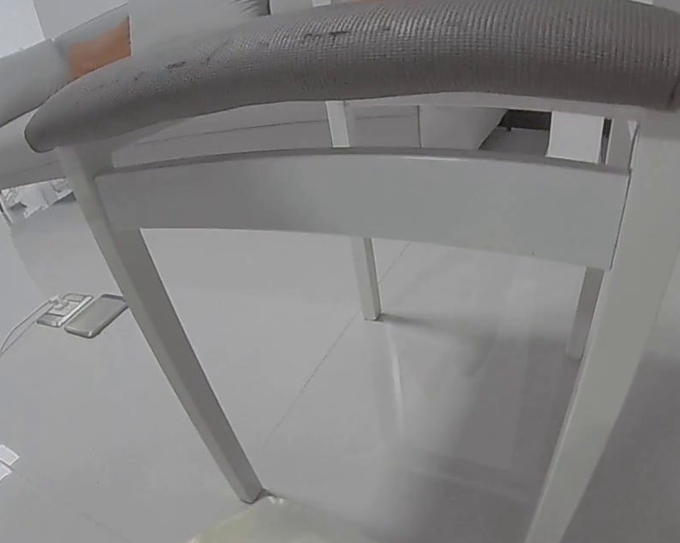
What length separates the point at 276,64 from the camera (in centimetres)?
17.3

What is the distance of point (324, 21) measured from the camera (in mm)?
168

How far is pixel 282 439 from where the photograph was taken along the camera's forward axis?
1.836 ft

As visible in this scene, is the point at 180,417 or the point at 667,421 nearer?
the point at 667,421

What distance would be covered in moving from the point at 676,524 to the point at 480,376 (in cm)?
32.0

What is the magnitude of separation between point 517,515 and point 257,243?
2.843 feet

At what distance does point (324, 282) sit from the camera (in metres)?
0.887

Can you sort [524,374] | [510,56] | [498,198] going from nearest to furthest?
[510,56]
[498,198]
[524,374]

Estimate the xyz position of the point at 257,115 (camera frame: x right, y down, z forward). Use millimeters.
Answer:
(-233, -446, 1301)

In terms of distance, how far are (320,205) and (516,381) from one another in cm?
46.9

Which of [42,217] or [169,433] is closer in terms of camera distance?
[169,433]

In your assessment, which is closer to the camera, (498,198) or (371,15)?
(371,15)

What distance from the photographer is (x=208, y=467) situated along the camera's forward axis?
0.541m

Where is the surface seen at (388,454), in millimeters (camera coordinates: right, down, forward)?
(57, 218, 508)

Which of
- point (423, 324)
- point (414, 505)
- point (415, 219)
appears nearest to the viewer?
point (415, 219)

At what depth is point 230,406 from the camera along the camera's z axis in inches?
25.13

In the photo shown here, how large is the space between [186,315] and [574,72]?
33.96 inches

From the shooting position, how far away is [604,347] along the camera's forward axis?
18.4 cm

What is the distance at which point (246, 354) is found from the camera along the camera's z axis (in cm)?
73.6

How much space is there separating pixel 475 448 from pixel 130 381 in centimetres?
58.5

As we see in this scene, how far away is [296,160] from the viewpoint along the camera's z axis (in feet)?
0.715

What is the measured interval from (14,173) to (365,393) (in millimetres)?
2162

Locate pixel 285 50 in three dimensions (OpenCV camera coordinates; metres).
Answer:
(-0.021, -0.084, 0.171)
